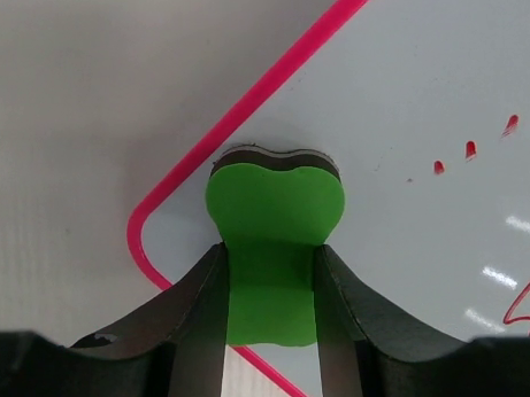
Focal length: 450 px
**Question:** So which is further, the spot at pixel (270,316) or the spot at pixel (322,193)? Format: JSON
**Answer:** {"value": "spot at pixel (270,316)"}

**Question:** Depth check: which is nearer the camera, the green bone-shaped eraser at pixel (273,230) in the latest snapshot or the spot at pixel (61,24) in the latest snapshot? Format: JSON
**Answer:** {"value": "green bone-shaped eraser at pixel (273,230) in the latest snapshot"}

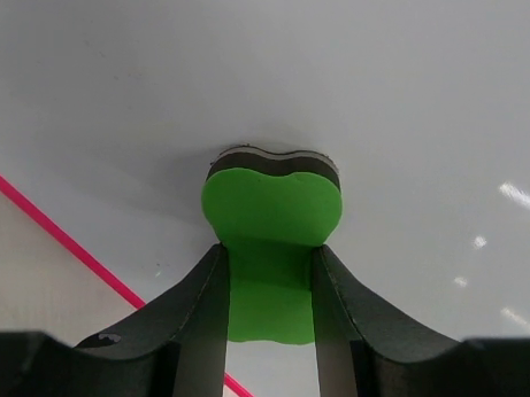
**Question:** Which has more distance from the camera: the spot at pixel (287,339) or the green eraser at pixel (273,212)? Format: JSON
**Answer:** {"value": "spot at pixel (287,339)"}

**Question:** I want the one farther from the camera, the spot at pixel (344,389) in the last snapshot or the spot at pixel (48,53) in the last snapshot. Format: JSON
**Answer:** {"value": "spot at pixel (48,53) in the last snapshot"}

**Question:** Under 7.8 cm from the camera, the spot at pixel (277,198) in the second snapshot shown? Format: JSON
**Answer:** {"value": false}

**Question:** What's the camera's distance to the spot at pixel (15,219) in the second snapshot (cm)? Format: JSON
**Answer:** {"value_cm": 17.7}

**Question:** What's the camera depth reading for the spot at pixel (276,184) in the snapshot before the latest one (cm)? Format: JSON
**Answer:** {"value_cm": 13.0}

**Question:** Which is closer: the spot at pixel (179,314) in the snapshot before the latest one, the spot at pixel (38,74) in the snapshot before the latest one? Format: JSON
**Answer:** {"value": "spot at pixel (179,314) in the snapshot before the latest one"}

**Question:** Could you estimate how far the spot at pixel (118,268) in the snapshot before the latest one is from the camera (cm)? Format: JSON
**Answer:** {"value_cm": 18.4}

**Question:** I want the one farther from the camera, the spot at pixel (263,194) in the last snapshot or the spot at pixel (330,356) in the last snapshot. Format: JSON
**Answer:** {"value": "spot at pixel (263,194) in the last snapshot"}

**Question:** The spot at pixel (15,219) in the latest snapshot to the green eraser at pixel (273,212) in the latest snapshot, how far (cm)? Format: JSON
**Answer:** {"value_cm": 11.0}

